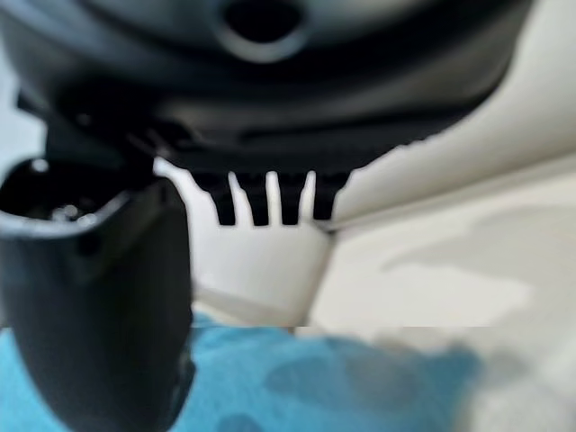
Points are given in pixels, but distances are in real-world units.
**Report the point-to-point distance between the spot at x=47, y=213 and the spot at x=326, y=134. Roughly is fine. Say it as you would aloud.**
Six centimetres

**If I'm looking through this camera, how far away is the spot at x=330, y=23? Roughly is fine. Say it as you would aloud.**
Five centimetres

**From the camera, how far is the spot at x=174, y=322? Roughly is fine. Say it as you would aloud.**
Seven centimetres

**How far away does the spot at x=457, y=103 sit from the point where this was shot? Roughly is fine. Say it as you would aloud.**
Six centimetres

